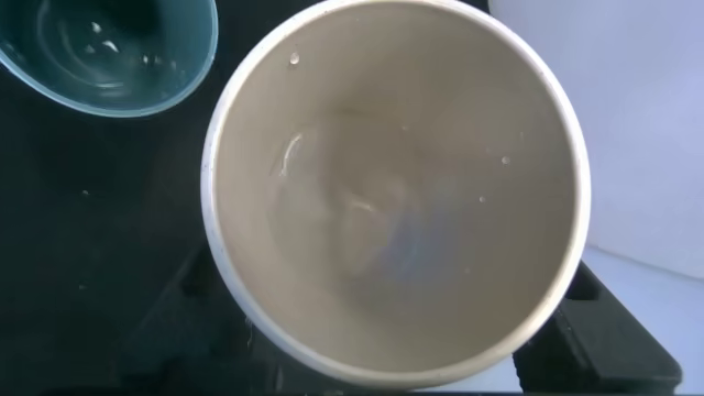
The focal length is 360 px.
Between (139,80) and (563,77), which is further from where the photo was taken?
(563,77)

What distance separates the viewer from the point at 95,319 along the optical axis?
0.226 m

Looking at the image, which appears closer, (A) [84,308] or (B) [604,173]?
(A) [84,308]

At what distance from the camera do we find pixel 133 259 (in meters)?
0.231

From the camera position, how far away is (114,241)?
223 millimetres

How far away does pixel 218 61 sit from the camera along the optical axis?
23.6 centimetres

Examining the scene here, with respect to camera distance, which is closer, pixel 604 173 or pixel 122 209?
pixel 122 209

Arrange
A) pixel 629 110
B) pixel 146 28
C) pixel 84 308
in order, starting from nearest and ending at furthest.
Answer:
pixel 146 28, pixel 84 308, pixel 629 110

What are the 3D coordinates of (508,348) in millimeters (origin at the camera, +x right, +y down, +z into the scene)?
(29, 26, 64)

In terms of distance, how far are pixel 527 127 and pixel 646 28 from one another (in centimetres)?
37.6

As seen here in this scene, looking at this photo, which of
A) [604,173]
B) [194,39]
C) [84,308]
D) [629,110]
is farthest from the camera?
[604,173]

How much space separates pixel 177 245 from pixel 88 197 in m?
0.061

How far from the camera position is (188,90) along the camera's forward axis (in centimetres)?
13.6

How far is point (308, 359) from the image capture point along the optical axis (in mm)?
61

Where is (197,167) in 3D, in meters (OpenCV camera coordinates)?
(-0.104, -0.023, 0.243)

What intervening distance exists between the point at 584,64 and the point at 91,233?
1.504ft

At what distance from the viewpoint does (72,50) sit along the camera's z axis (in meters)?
0.188

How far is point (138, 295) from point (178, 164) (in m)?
0.092

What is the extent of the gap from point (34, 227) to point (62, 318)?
59mm

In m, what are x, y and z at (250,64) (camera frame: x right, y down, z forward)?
(-0.020, -0.028, 0.071)

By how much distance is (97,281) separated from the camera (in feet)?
0.728

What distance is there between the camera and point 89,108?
0.121 m

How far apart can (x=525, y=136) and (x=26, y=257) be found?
25.6 centimetres
